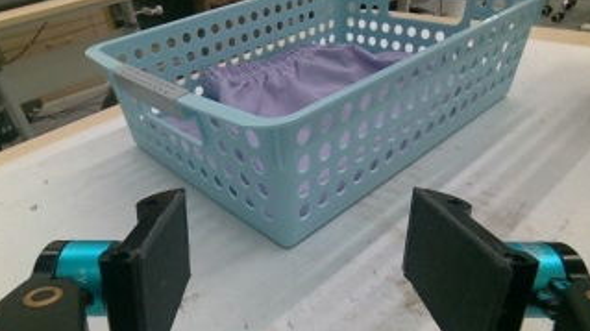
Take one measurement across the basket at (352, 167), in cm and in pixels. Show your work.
Physical span ≈ 30.4 cm
Edge pixels: (154, 156), (523, 49)
Apparent span = sqrt((523 - 154)^2 + (156 - 49)^2) = 384 px
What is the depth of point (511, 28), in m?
0.286
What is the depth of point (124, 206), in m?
0.281
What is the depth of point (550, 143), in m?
0.292
